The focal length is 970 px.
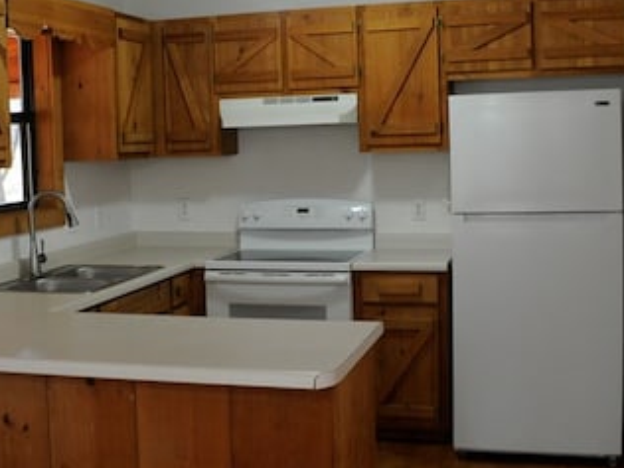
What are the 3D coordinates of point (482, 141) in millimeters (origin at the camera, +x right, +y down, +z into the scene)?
(785, -431, 4587)

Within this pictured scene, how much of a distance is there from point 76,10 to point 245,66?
3.67 ft

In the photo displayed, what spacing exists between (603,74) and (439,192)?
1.04 meters

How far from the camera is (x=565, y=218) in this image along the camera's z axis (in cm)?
455

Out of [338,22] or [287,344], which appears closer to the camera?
[287,344]

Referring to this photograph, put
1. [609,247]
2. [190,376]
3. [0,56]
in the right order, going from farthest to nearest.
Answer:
[609,247]
[0,56]
[190,376]

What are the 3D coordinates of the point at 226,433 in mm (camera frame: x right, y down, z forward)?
(-243, 561, 2758)

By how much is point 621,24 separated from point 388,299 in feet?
5.75

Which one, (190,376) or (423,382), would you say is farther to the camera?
(423,382)

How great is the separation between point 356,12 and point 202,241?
5.29 ft

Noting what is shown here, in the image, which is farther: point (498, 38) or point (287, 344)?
point (498, 38)

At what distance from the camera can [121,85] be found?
16.3 ft

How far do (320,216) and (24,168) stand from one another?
67.1 inches

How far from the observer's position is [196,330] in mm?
3154

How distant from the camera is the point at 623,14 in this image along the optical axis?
486 cm

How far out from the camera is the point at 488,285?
464 centimetres

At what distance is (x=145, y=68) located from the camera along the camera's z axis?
5264 mm

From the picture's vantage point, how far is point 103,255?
17.5 feet

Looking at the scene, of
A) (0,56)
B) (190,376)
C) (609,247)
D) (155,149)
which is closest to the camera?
(190,376)

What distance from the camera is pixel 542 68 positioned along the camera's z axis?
4966mm

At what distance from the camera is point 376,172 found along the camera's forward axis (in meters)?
5.50

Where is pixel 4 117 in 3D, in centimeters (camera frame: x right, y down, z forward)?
(-121, -46, 375)

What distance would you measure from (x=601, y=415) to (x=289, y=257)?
5.63 ft
